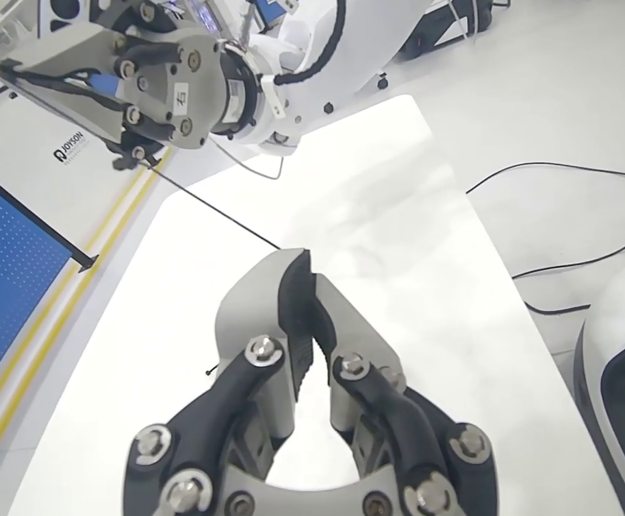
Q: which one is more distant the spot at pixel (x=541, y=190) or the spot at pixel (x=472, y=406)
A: spot at pixel (x=541, y=190)
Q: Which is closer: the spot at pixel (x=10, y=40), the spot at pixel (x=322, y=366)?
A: spot at pixel (x=322, y=366)
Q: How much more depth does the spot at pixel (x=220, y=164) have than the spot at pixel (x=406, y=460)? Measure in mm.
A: 2532
